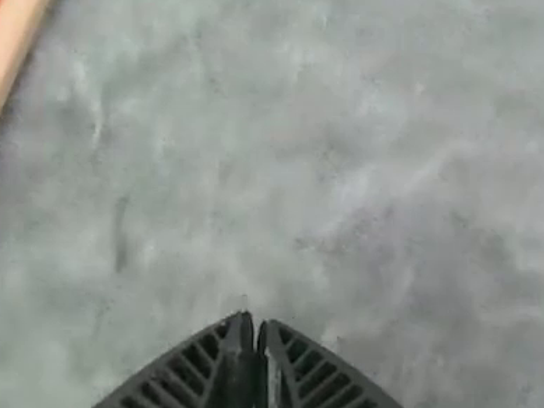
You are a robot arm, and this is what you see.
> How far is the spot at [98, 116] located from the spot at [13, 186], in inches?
~1.2 inches.
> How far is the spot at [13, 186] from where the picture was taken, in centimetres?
~16.8 centimetres.
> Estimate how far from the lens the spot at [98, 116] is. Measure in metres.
~0.180 metres.
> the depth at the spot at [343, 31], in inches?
~8.3 inches.
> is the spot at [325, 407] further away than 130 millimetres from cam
No.
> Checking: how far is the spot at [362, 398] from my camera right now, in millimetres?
~101 millimetres.
